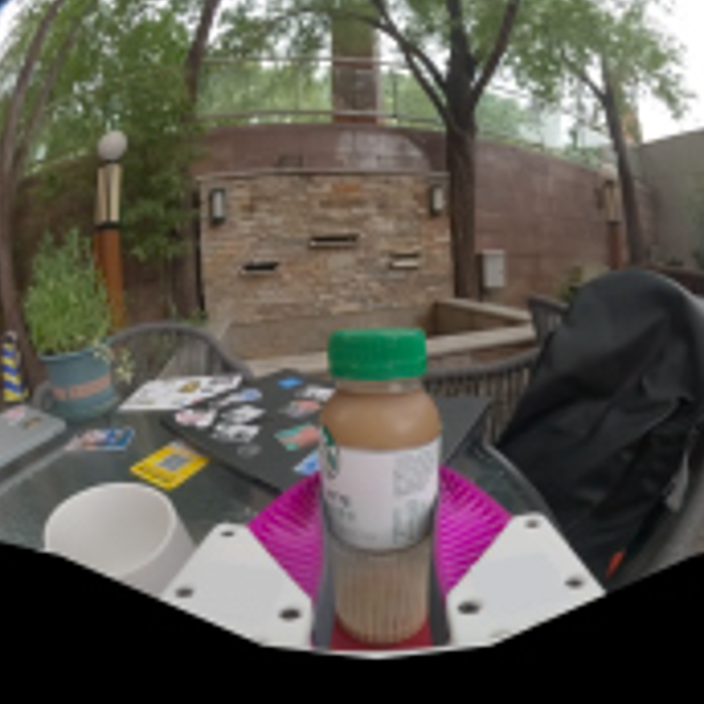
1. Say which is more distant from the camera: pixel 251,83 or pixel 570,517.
pixel 251,83
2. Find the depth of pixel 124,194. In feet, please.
7.1 ft
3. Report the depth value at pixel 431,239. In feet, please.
12.5 ft
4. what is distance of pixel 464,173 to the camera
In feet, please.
11.9 ft
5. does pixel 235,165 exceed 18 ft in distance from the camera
no
